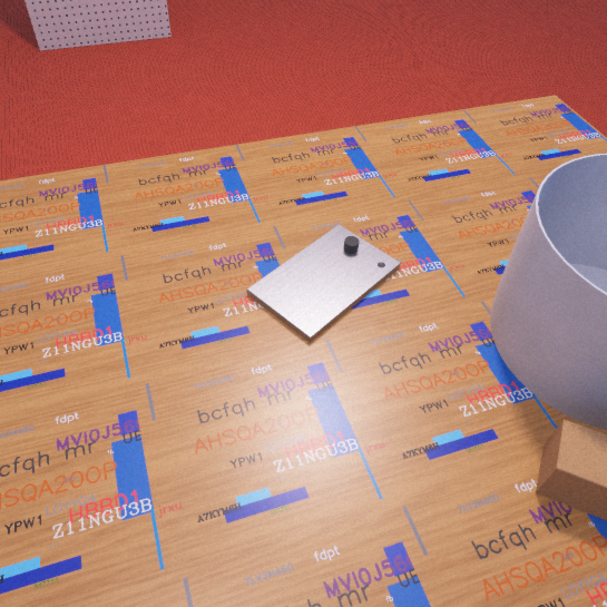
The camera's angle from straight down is 42 degrees.
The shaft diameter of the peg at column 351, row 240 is 2 cm.
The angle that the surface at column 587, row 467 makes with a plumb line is 90 degrees.
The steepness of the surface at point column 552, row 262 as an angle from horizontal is 90 degrees.
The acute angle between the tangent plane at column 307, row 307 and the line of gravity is 90 degrees.
